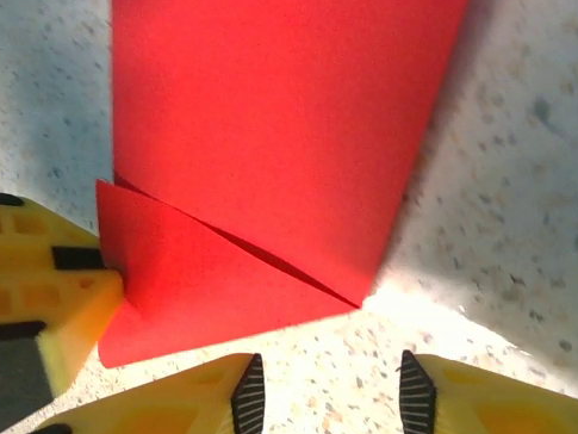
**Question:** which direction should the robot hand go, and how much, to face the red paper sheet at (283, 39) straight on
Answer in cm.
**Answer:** left: 1.2 and up: 5.7

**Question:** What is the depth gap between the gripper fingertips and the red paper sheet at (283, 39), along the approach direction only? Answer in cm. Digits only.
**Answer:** 5.3

